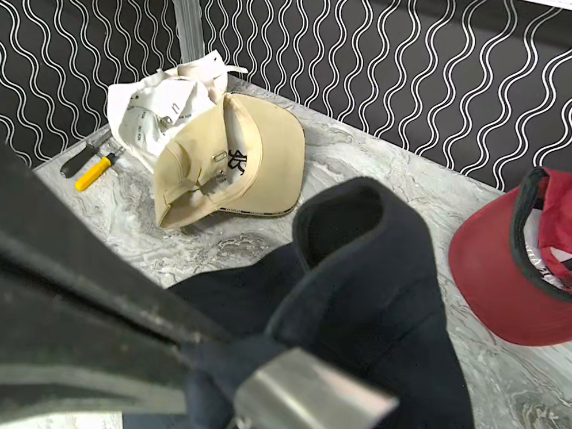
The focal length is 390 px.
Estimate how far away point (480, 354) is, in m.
0.455
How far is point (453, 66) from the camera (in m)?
0.607
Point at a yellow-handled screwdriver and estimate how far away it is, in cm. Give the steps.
Pixel: (104, 164)
Edge pixels: (76, 189), (114, 154)
Size in the image = √((114 - 76)² + (189 - 154)²) = 52 px
Real size ≈ 8.8 cm
Depth = focal length · real size / size in the image = 390 · 8.8 / 52 = 66.0 cm
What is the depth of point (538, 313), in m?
0.444
